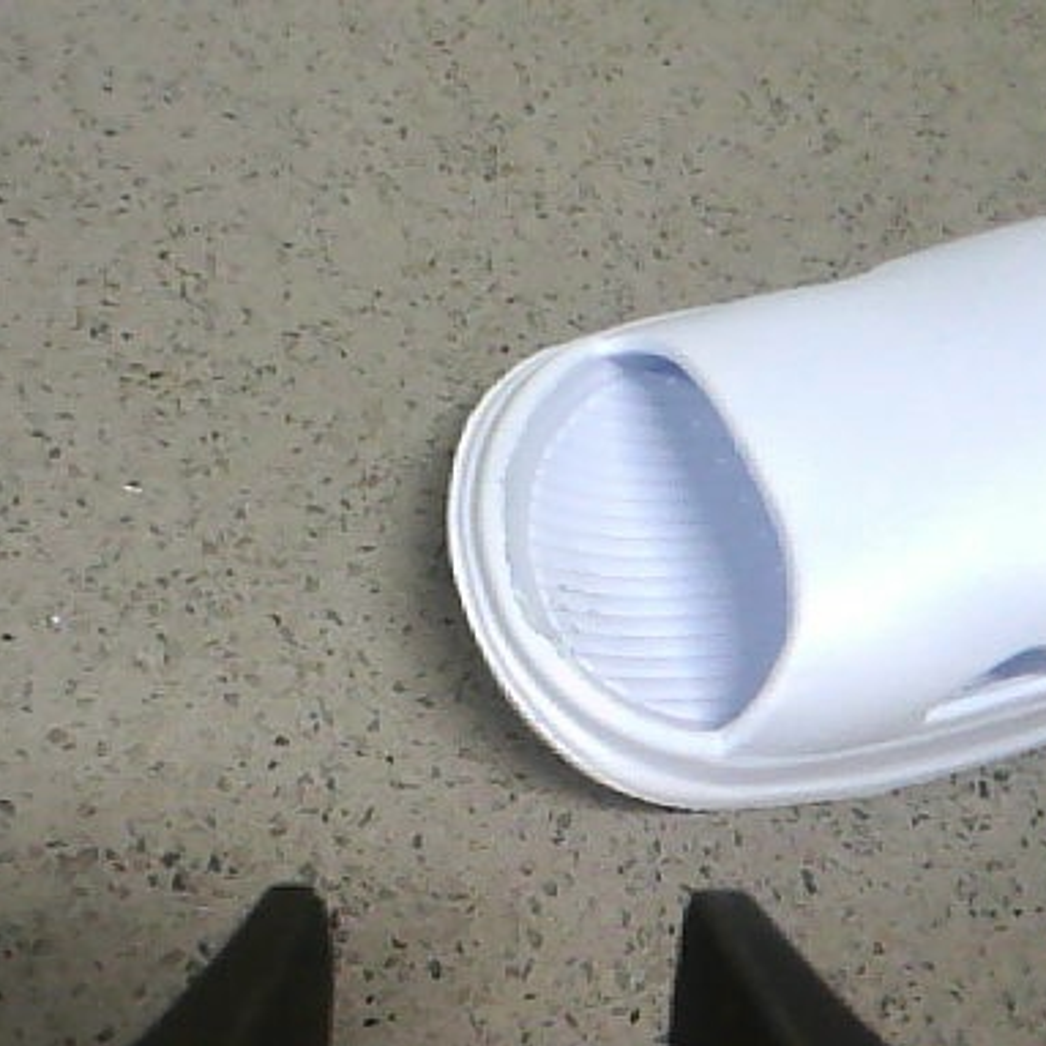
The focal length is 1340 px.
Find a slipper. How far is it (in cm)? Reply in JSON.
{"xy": [940, 512], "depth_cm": 22.0}
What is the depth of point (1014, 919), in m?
0.245
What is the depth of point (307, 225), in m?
0.274
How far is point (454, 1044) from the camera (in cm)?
20.8
